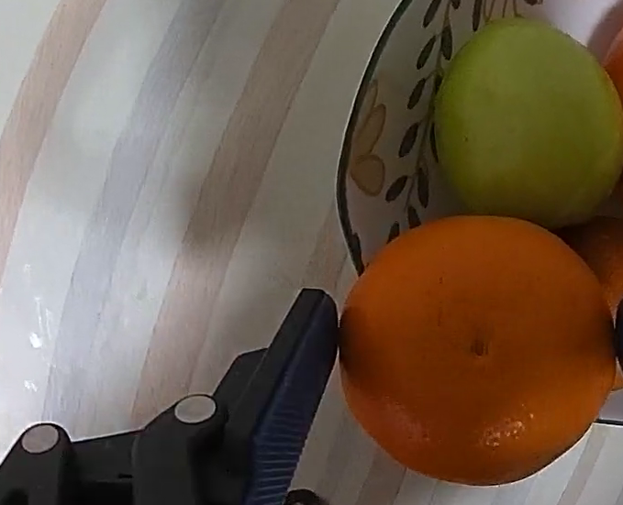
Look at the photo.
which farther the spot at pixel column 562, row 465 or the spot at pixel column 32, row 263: the spot at pixel column 562, row 465
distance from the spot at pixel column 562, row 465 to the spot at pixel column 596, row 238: 123 mm
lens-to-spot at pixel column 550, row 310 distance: 101 mm
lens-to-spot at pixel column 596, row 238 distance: 143 mm
